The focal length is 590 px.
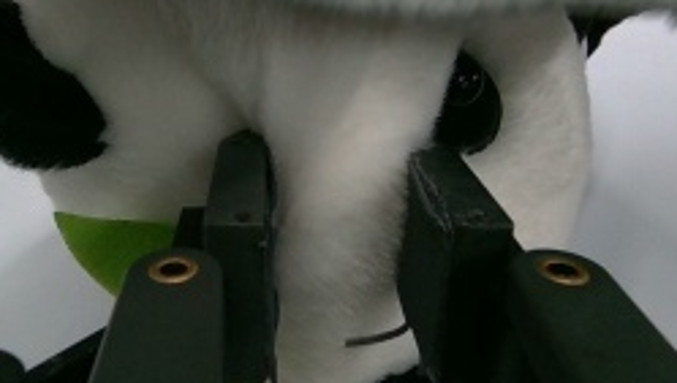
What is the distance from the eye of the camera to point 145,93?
10.1 centimetres

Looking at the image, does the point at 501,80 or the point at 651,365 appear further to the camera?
the point at 501,80

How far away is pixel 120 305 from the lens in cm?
6.4

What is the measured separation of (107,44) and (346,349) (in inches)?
2.63

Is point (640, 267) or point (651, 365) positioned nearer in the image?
point (651, 365)

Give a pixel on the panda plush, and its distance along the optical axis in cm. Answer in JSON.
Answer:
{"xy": [316, 90], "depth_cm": 9.2}

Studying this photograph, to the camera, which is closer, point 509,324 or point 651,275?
point 509,324

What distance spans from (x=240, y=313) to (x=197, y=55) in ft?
0.146

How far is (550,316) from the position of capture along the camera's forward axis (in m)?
0.066

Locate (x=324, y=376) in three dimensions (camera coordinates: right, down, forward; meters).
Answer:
(-0.003, 0.033, 0.110)

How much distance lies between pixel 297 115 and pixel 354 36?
16mm

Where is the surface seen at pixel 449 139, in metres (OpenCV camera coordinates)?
(0.021, -0.010, 0.113)

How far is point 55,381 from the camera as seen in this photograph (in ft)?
0.208

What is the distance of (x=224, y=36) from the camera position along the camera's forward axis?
98mm

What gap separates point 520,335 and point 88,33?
0.257 ft

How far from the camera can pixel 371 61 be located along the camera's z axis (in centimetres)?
9.0

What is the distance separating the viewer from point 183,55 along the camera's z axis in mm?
98

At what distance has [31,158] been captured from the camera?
98 mm
